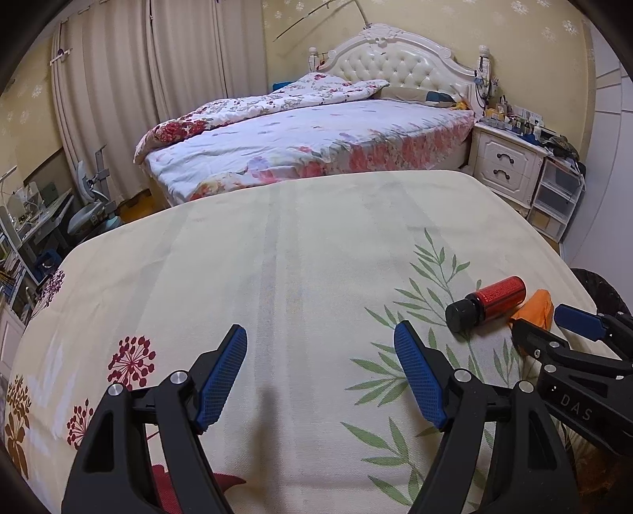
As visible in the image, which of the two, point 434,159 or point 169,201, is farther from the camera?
point 434,159

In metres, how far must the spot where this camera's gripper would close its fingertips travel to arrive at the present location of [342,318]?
0.034

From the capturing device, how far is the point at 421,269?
7.39 inches

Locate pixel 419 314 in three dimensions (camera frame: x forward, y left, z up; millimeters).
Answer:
(157, -69, -34)

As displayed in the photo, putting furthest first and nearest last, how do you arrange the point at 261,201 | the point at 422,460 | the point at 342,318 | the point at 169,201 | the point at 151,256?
1. the point at 169,201
2. the point at 261,201
3. the point at 151,256
4. the point at 342,318
5. the point at 422,460

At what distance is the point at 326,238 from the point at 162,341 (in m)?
0.170

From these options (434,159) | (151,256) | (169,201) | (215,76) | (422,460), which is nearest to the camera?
(422,460)

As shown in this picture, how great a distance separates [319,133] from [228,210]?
43.7 centimetres

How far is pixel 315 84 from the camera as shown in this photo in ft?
5.824

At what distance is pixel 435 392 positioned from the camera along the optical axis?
6.8cm

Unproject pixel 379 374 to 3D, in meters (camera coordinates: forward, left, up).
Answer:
(0.130, -0.035, -0.064)

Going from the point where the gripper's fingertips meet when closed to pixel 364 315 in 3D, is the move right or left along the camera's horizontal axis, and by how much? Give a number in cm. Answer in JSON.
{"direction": "right", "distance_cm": 3.1}

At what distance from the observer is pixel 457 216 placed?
0.237 meters

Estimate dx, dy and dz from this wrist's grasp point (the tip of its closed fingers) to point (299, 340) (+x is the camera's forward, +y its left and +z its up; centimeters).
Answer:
(2.1, 1.3, -1.4)

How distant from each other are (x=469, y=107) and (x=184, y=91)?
8.661 feet

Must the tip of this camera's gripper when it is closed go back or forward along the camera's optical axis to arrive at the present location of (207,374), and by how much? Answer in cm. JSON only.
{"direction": "back", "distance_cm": 5.4}

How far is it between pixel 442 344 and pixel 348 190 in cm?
21.4

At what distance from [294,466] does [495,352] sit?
14.4 centimetres

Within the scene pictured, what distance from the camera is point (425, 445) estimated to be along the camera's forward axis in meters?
0.094

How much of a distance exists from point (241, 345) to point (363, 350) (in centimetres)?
7.4

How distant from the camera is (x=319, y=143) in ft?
1.705

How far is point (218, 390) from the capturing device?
0.255 feet

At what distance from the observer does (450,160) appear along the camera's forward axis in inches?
42.11

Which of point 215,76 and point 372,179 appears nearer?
point 372,179

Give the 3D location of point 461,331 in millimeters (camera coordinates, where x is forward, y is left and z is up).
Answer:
(142, -97, -45)

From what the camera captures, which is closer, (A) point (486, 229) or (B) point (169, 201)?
(A) point (486, 229)

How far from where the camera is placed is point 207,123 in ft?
2.909
